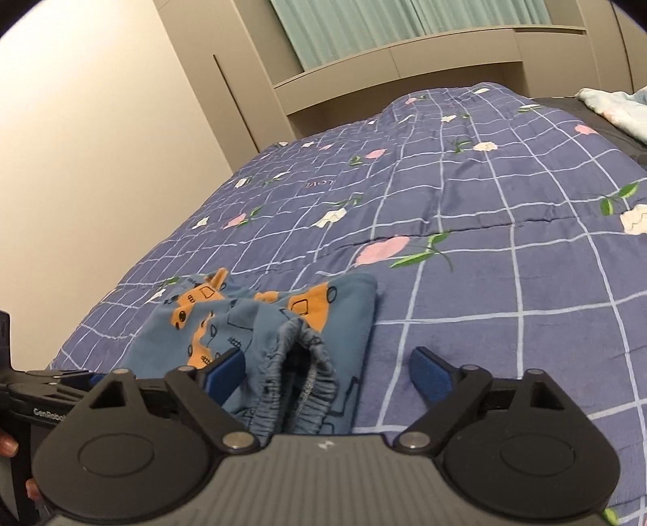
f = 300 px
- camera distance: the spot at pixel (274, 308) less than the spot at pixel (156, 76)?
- Yes.
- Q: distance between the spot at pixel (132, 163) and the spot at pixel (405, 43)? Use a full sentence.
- The Euclidean distance from the spot at pixel (132, 163) to the spot at pixel (405, 43) measures 1.530 m.
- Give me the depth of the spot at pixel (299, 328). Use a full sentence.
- The spot at pixel (299, 328) is at a depth of 0.145 m.
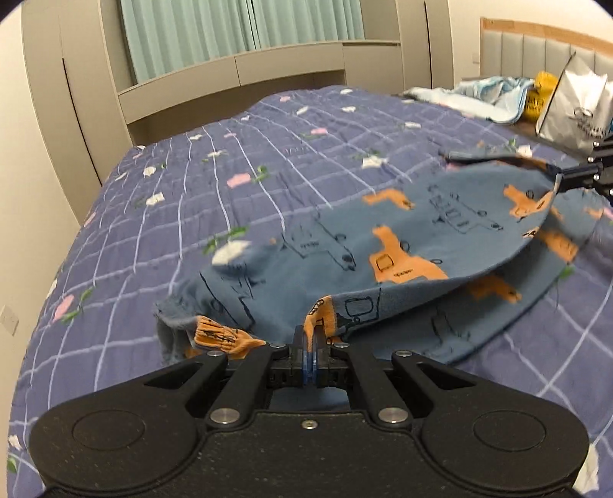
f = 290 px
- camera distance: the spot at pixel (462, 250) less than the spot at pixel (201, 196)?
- Yes.
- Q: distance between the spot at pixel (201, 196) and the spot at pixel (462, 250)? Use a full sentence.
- The Euclidean distance from the spot at pixel (201, 196) to the spot at pixel (462, 250) measures 0.390 m.
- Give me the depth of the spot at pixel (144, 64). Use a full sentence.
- The spot at pixel (144, 64) is at a depth of 1.358 m.
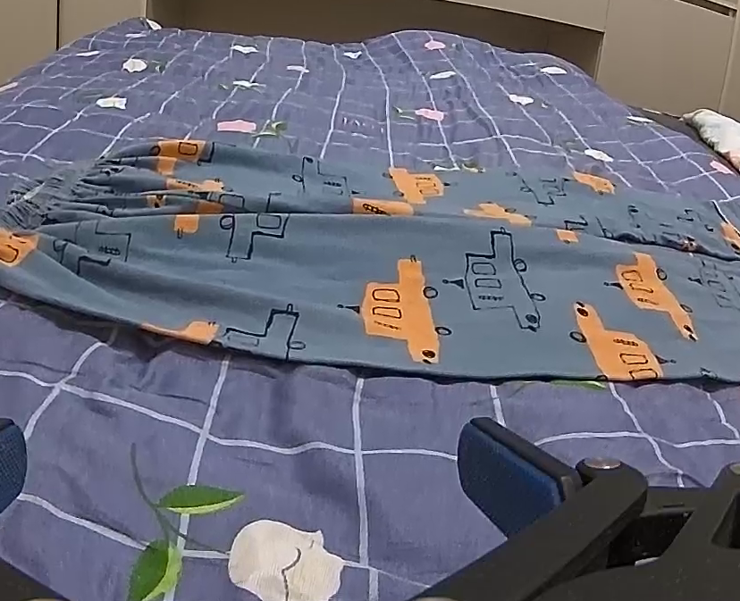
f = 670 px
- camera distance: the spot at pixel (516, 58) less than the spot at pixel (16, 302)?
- No.
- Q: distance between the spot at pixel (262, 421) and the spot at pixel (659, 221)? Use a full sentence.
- The Euclidean distance from the spot at pixel (262, 421) to the spot at pixel (659, 221) measures 0.412 m.
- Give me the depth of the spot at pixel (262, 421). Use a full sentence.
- The spot at pixel (262, 421) is at a depth of 0.294 m.
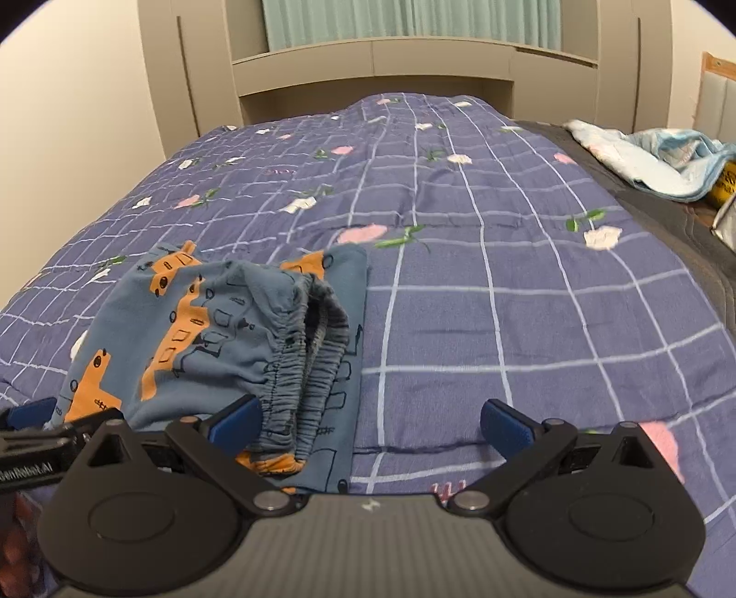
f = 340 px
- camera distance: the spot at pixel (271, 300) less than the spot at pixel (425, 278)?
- Yes.
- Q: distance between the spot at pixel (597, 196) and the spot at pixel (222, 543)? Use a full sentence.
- The Euclidean distance from the spot at pixel (597, 196) to the spot at pixel (222, 543) measures 0.457 m.
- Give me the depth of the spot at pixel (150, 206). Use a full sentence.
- The spot at pixel (150, 206) is at a depth of 0.506 m.
